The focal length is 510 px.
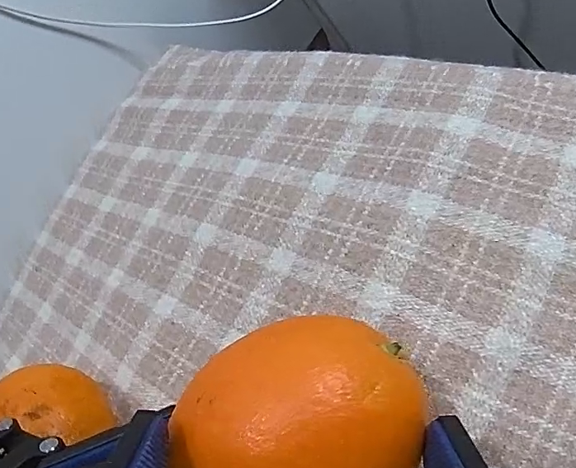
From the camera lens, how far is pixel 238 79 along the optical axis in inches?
11.49

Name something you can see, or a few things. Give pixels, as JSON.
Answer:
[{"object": "white cord", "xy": [106, 24]}]

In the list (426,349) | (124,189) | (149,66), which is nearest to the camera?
(426,349)

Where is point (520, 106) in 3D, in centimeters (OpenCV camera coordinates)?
(9.1, -5.3, 18.3)

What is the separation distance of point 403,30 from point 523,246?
0.366 m

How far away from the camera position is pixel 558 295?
142mm

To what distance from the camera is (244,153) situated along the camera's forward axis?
0.835 feet

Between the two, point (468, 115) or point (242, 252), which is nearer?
point (468, 115)

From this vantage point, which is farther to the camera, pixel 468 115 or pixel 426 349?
pixel 468 115

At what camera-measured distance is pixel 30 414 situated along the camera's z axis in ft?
0.556

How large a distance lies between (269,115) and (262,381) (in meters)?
0.176

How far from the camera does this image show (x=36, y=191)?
33.5cm

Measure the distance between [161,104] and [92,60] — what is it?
7.8 cm

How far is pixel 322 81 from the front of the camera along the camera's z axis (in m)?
0.252

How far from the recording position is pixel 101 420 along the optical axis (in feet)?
0.609

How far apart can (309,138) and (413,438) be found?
0.516ft

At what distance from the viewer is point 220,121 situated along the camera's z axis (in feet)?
0.925

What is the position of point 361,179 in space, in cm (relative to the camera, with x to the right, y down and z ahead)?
(3.0, -2.2, 20.5)
